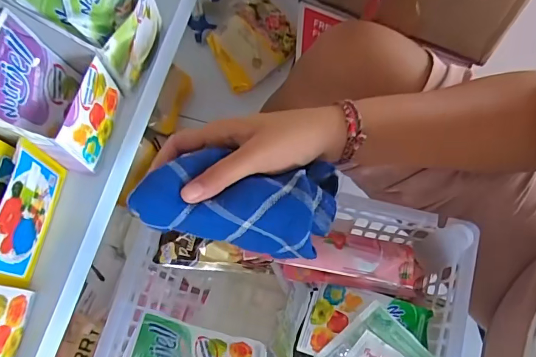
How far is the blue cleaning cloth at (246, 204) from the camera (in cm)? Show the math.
Edge pixels: (135, 188), (335, 216)
Real size ≈ 14.7 cm
Size in pixels = sqrt((335 - 135)^2 + (216 - 188)^2) = 202 px
Focal length ≈ 400 px
Distance from the camera = focal length * real size / size in pixels = 400 * 14.7 / 202 = 29.1 cm
